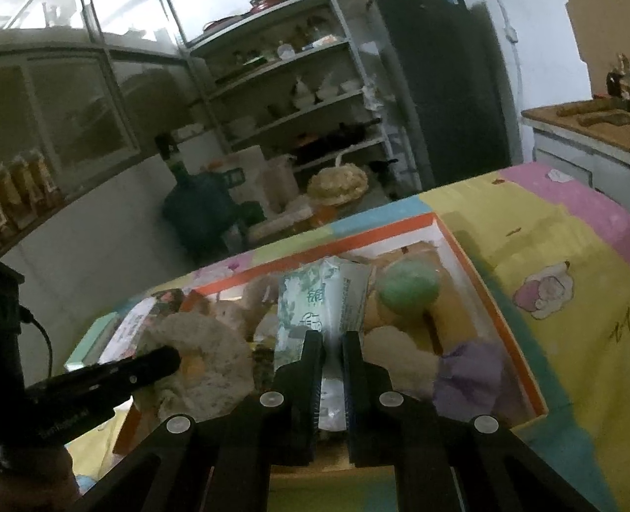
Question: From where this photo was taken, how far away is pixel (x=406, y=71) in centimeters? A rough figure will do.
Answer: 144 cm

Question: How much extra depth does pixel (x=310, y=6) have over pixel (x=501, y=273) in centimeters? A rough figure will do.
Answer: 131 cm

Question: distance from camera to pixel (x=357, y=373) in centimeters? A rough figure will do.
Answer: 9 cm

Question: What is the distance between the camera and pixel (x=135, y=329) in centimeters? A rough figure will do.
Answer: 28 cm

